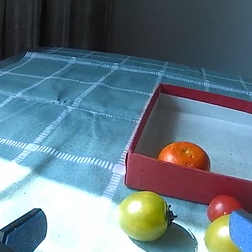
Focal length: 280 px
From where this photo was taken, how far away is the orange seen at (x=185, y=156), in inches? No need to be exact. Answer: 9 in
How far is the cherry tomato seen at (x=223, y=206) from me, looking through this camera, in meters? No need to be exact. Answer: 0.19 m
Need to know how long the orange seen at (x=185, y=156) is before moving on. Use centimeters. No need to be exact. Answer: 4 cm
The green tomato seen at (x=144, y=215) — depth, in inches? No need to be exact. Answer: 7 in
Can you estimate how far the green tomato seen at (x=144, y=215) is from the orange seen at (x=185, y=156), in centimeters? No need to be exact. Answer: 7 cm
